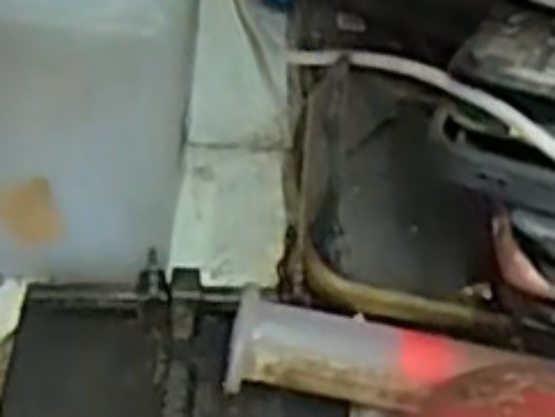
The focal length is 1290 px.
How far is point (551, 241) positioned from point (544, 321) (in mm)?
19

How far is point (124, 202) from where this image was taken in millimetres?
303

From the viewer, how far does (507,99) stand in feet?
0.995

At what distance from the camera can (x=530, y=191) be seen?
297 millimetres

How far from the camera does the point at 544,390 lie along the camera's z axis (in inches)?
11.07

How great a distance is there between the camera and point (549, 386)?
0.927 ft

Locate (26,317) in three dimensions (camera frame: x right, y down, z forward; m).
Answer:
(-0.061, 0.027, 0.311)

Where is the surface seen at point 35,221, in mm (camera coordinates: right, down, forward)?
(-58, 3, 307)

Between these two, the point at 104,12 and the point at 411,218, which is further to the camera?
the point at 411,218

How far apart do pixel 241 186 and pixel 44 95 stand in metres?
0.092

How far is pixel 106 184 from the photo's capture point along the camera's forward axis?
29.9 cm

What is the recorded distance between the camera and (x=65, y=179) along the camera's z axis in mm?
299

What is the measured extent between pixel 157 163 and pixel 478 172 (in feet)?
0.239

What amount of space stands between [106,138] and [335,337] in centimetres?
6.9

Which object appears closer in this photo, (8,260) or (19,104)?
(19,104)

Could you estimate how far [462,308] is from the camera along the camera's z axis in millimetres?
310

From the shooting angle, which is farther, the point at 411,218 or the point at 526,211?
the point at 411,218

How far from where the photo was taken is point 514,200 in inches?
11.75

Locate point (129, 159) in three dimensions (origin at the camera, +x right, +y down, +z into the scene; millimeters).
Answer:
(-34, -11, 294)

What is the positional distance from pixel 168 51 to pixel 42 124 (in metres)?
0.034
